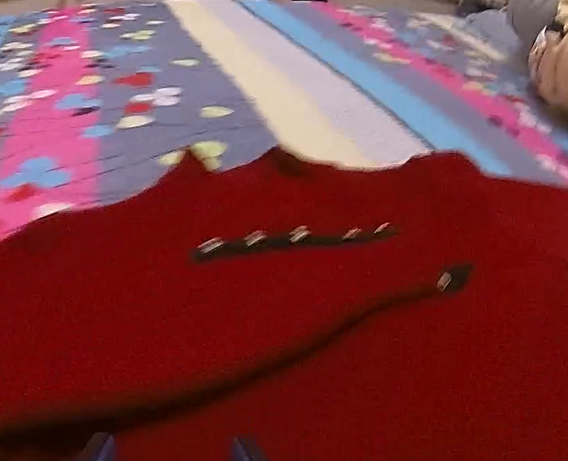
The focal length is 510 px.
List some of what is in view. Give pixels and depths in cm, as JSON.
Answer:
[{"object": "sweater", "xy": [327, 343], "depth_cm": 30.8}]

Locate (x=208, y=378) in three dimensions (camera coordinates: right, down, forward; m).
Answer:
(-0.039, 0.078, 0.260)

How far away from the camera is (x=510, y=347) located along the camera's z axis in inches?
12.98

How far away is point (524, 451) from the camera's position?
0.26 metres

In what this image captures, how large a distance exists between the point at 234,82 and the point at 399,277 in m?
0.48

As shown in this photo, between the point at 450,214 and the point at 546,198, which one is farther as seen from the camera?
the point at 546,198

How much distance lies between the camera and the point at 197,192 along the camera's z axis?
42.5 centimetres

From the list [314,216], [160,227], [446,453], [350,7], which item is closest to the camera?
[446,453]

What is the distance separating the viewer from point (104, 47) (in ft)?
2.89

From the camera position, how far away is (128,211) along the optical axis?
0.39 m

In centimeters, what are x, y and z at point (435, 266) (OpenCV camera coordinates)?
(12.1, 2.4, 39.1)

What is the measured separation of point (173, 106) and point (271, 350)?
0.45 metres

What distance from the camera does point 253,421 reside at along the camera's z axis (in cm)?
25.6

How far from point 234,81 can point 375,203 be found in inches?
15.08

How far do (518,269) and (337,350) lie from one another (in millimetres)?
203

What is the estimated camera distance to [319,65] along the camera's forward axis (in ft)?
2.89

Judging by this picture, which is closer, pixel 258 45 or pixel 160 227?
pixel 160 227

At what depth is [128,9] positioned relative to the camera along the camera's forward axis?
1.20 m
